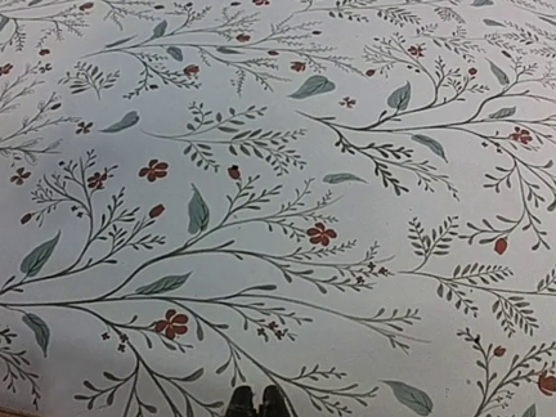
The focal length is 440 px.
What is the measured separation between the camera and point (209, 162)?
25.5 centimetres

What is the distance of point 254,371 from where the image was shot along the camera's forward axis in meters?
0.190

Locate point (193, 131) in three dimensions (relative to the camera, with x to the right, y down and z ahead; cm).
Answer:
(-5.3, -4.8, 26.9)

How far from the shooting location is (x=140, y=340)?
196 millimetres

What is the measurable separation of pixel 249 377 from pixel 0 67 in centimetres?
32.9

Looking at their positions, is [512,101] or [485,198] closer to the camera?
[485,198]

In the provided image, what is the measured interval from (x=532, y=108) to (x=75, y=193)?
320 millimetres

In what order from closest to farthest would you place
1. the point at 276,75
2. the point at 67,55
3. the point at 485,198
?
1. the point at 485,198
2. the point at 276,75
3. the point at 67,55

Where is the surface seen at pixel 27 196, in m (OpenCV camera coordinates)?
(-0.154, -0.006, 0.241)

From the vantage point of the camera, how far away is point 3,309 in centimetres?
20.1

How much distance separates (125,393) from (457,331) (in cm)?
15.9

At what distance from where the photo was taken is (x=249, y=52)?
1.029 ft

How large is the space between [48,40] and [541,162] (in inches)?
16.03

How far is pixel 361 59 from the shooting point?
0.309 meters

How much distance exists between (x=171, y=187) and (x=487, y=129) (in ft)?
0.682

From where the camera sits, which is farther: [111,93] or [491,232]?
[111,93]

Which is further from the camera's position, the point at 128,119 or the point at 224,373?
the point at 128,119

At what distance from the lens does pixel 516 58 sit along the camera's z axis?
317mm

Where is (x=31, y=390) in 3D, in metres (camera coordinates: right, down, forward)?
(-0.118, 0.091, 0.178)

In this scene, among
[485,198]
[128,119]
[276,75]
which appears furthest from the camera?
[276,75]

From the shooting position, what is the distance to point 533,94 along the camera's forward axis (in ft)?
0.961

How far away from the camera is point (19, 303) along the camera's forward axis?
20.3 cm

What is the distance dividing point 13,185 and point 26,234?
0.042 meters
